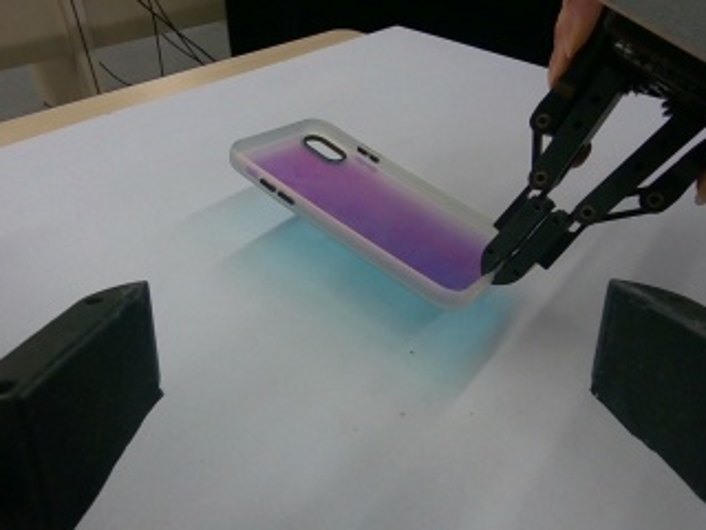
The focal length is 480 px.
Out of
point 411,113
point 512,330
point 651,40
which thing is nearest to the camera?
point 651,40

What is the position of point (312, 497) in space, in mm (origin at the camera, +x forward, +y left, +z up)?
(180, 16, -88)

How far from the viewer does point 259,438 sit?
19.6cm

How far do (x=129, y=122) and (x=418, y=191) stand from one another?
0.875 ft

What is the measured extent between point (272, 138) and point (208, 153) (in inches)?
4.50

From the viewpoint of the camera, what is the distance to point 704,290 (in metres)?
0.288

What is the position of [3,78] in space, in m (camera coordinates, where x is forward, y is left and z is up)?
(2.020, 1.529, 0.816)

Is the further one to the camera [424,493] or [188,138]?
[188,138]

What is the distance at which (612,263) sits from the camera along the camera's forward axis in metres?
0.300

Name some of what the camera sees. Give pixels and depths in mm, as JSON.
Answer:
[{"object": "label-free iridescent phone case", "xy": [369, 213], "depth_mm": 250}]

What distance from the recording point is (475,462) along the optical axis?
0.642ft

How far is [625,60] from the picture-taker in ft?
0.578

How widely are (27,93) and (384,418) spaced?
2.348 metres

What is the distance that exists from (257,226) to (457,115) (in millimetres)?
238

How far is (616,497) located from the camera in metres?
0.189

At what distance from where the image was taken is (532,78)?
52.4cm

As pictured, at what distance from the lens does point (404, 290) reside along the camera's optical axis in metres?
0.269

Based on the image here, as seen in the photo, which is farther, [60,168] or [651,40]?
[60,168]
